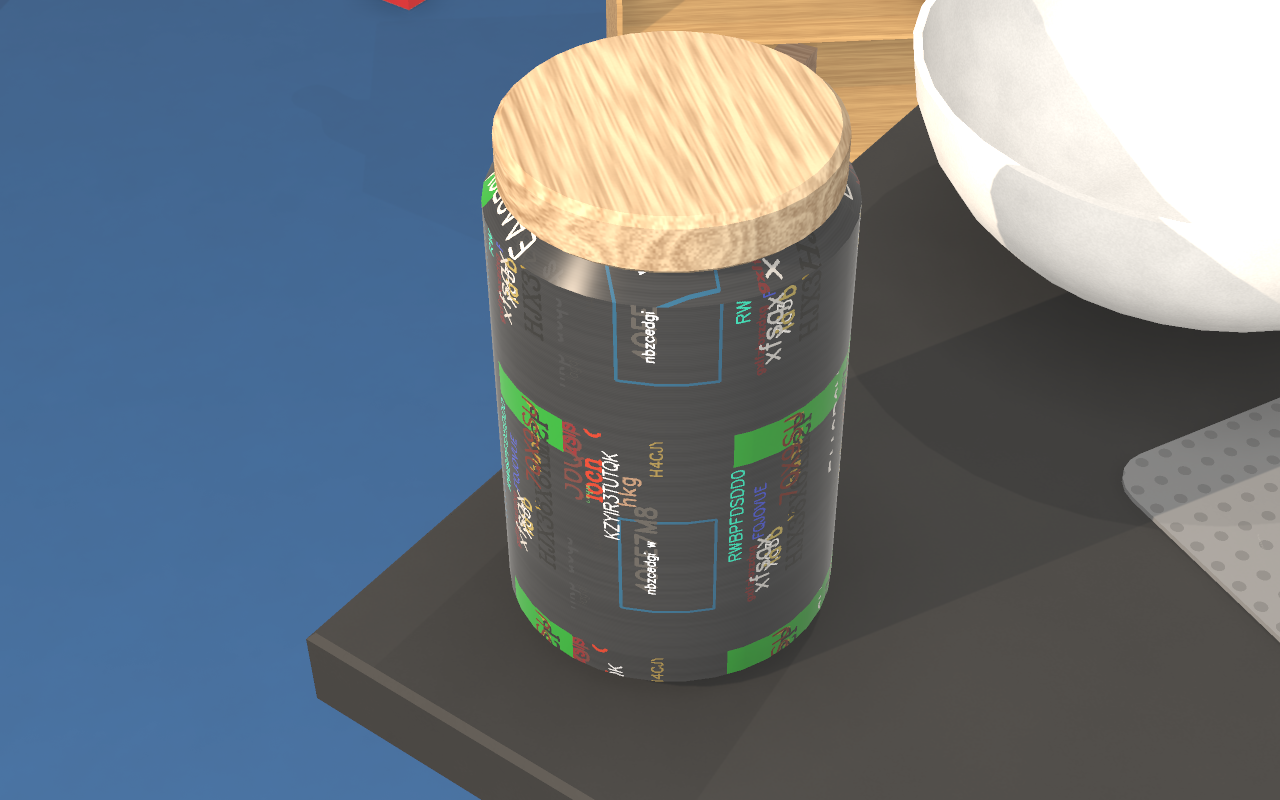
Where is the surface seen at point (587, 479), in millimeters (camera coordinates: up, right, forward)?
(-19, -12, 441)

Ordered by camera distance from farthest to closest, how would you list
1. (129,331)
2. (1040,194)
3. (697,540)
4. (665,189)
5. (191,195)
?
(191,195) > (129,331) > (1040,194) > (697,540) > (665,189)

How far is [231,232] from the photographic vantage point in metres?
2.04

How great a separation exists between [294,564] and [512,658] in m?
1.20

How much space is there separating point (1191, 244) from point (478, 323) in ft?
4.71

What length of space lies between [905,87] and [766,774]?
62.28 inches

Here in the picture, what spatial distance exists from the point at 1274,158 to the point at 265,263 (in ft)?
4.86

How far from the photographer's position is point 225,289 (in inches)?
77.40

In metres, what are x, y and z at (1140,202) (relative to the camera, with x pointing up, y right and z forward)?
(0.068, 0.173, 0.644)

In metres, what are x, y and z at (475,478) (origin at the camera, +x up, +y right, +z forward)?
(-0.073, -0.153, 1.743)

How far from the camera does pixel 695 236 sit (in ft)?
1.29

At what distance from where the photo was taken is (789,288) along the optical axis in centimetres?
40.8

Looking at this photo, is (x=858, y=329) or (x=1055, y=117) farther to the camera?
(x=1055, y=117)

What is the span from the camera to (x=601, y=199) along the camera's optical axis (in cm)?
39.7

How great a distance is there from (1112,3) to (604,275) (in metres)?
0.34

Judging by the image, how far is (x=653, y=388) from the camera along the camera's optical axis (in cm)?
41.6

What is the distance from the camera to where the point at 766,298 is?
15.97 inches

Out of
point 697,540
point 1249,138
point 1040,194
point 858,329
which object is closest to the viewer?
point 697,540

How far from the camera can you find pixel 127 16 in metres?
2.41

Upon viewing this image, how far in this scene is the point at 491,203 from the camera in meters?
0.43

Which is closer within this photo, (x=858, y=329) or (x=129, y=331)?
(x=858, y=329)

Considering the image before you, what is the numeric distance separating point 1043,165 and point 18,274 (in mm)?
1559
